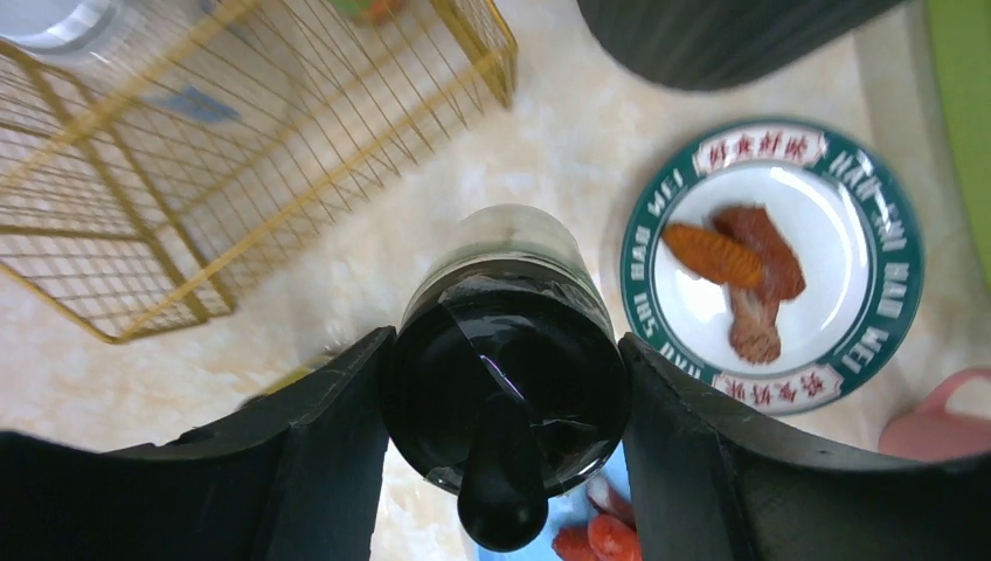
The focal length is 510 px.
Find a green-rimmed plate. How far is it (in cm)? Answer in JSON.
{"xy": [782, 164], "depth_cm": 34.3}
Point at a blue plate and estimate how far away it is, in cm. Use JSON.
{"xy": [573, 511], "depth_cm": 36.5}
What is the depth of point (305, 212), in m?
0.368
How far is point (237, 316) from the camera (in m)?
0.376
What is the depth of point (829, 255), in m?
0.348
